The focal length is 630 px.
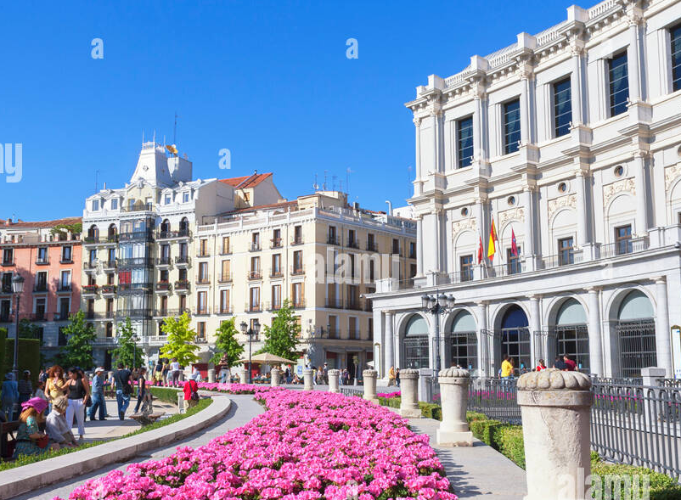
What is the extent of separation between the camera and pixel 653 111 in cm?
3370

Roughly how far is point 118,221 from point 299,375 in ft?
86.9

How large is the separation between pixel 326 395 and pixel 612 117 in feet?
86.0

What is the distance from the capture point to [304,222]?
5618 centimetres

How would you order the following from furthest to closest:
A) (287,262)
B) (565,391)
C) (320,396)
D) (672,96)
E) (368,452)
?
(287,262) > (672,96) > (320,396) > (368,452) > (565,391)

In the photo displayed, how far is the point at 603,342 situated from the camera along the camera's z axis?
29.9m

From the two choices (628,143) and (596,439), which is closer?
(596,439)

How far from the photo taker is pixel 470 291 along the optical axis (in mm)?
38055

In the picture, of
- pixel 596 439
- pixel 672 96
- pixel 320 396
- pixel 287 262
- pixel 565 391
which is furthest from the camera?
pixel 287 262

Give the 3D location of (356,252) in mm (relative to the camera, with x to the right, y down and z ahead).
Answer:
(1479, 317, 58378)

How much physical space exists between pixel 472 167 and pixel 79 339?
3901 centimetres

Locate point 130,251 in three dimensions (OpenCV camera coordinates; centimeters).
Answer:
(-2077, 28, 6302)

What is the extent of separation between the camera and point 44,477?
25.7 feet

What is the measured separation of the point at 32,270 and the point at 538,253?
5224 cm

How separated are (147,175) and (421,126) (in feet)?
109

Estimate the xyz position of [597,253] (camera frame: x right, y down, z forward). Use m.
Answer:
(12.81, 0.20, 31.23)

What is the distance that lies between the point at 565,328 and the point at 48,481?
29238 mm

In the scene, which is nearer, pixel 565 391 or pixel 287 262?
pixel 565 391

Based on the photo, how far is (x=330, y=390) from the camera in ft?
86.3

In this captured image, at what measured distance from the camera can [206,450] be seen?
8.19 metres

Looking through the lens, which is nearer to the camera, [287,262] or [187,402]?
[187,402]

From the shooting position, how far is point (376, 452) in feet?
25.3

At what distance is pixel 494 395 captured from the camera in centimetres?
1628
